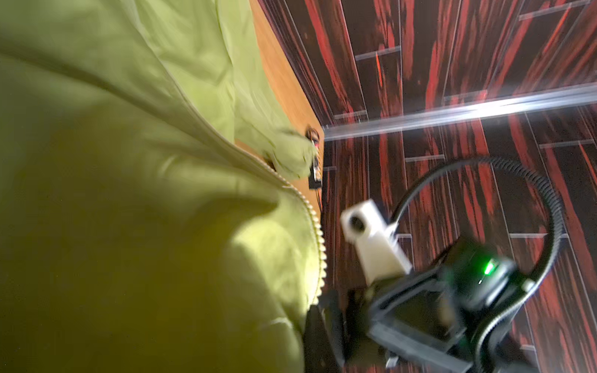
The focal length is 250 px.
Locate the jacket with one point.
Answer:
[85,182]

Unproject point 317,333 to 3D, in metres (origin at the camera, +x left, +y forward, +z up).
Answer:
(-0.006, 0.079, -0.042)

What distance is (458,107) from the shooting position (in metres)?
0.767

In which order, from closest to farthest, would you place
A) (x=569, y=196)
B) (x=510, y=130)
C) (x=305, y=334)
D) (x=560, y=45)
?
1. (x=305, y=334)
2. (x=560, y=45)
3. (x=569, y=196)
4. (x=510, y=130)

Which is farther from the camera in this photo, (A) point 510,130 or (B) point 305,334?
(A) point 510,130

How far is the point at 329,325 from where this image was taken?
18.4 centimetres

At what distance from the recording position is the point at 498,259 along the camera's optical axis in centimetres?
22.9

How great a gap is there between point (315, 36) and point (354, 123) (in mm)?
361

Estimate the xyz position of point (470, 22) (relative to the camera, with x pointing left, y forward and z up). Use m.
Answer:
(-0.367, 0.522, 0.327)

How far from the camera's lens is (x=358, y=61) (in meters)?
0.637

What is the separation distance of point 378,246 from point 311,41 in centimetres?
51.7

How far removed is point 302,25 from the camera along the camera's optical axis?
56.3cm

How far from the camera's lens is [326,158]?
0.903 meters

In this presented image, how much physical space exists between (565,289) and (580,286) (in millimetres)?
28

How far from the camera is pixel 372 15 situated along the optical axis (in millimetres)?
524

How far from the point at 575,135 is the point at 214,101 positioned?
2.965 ft

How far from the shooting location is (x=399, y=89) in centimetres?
71.8

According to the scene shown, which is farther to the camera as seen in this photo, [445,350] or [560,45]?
[560,45]
